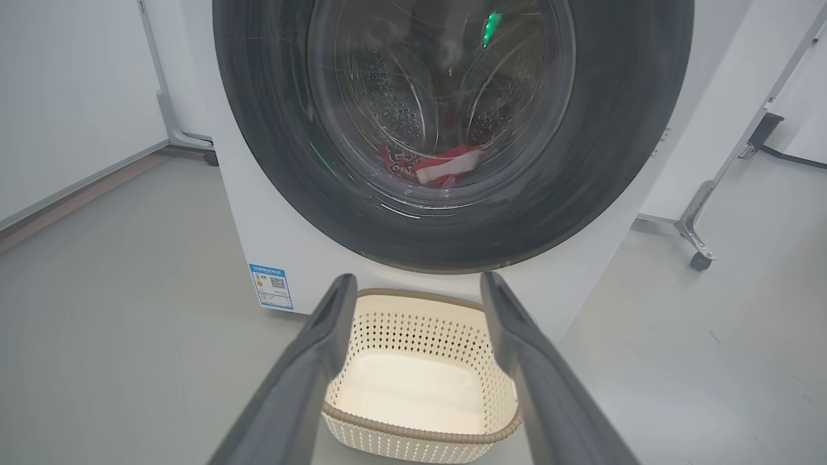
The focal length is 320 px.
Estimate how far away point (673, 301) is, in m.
0.69
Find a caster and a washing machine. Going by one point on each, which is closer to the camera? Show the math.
Caster: pixel (699, 263), depth ≈ 78.3 cm
Washing machine: pixel (440, 130), depth ≈ 34.9 cm
Compare the depths: 34.9 < 78.3
Closer to the camera: washing machine
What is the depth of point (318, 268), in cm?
44.9
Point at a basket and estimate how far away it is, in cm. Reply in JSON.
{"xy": [420, 398], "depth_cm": 45.9}
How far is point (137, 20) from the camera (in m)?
0.71
